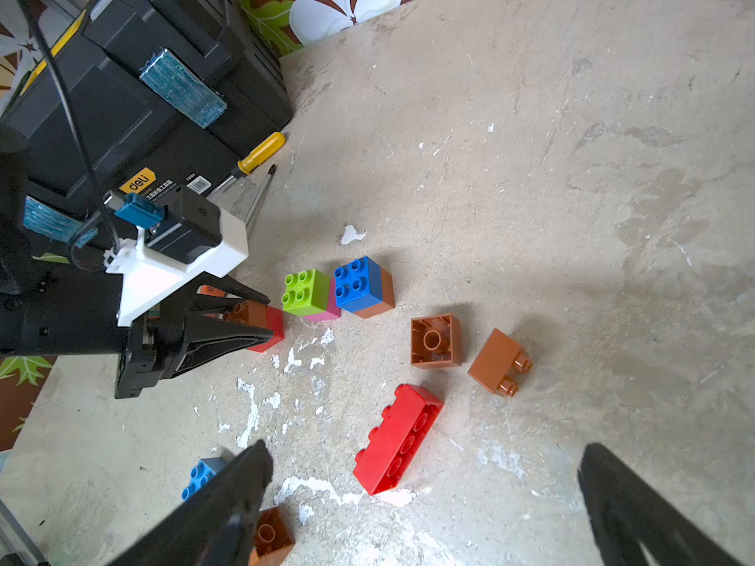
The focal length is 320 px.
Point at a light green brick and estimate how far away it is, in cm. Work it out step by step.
Position in the image: (305, 299)
Edges: (302, 315), (308, 270)
Span in pixels = sqrt((308 - 302)**2 + (315 - 270)**2) = 45 px
True span ~ 3.7 cm
Distance from the camera = focal length * true span / span in pixels = 320 * 3.7 / 45 = 26.3 cm
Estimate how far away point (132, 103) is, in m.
0.362
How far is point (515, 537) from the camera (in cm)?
18.3
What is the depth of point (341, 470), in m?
0.243
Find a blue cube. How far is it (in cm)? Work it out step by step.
Position in the image: (358, 278)
Edges: (335, 286), (381, 282)
Span in pixels = sqrt((381 - 335)**2 + (286 - 282)**2) = 46 px
True span ~ 3.6 cm
Distance from the camera = focal length * true span / span in pixels = 320 * 3.6 / 46 = 25.0 cm
